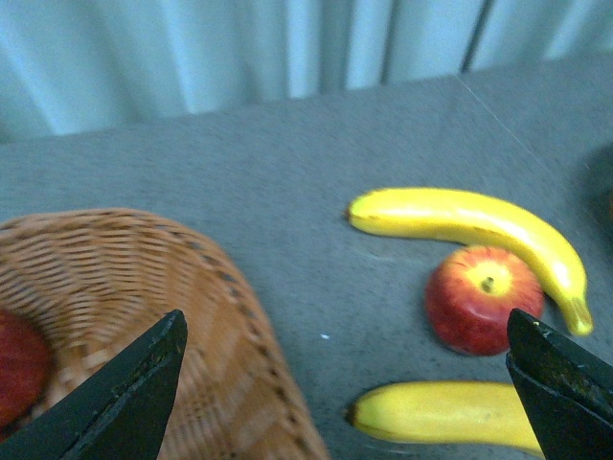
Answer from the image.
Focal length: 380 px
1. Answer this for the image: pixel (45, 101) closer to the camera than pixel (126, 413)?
no
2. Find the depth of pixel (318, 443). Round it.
17 cm
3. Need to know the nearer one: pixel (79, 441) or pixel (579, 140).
pixel (79, 441)
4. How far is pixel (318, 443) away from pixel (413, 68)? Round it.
46 cm
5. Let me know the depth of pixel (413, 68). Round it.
49 cm
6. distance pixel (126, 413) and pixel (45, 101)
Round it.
40 cm
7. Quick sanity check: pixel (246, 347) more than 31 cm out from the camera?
no
